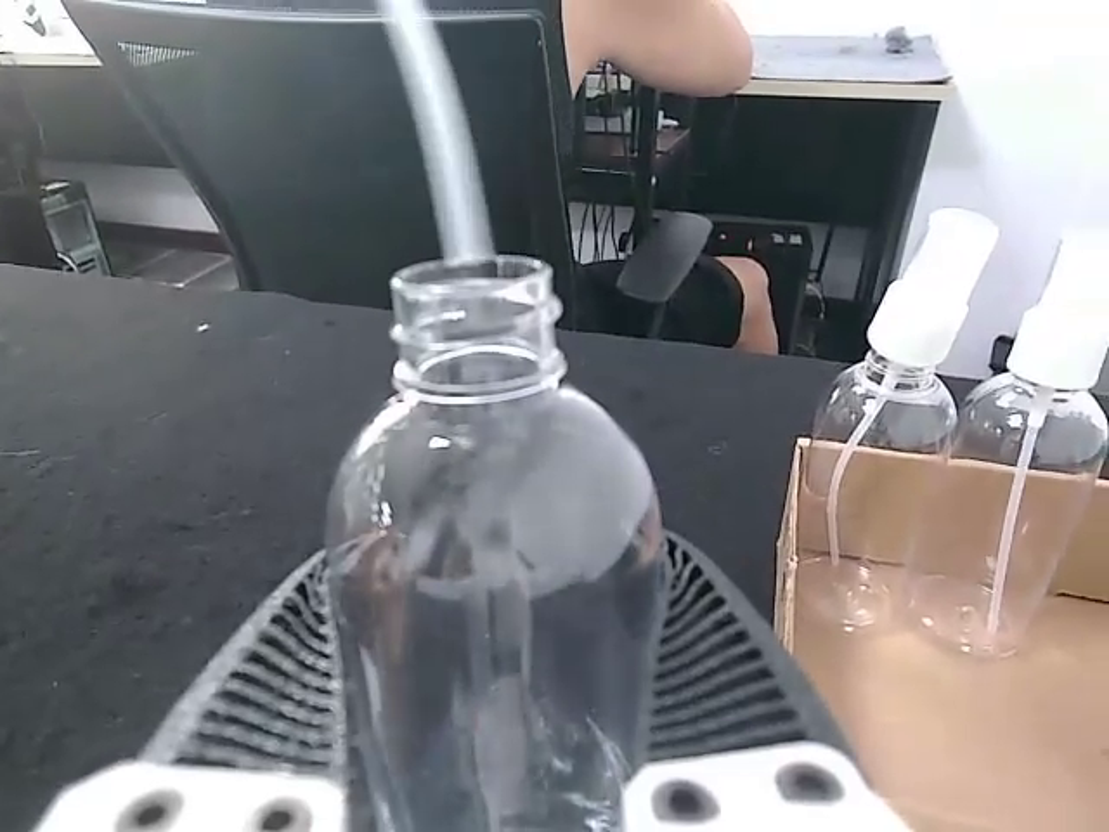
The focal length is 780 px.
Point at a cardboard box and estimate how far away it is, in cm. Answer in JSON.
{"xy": [972, 744], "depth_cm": 23.9}
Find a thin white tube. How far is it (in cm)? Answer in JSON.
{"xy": [1037, 415], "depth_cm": 24.2}
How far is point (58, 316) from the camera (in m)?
0.50
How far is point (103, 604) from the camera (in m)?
0.30
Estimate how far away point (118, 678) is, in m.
0.27
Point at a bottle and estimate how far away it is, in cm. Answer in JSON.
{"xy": [888, 403], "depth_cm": 25.6}
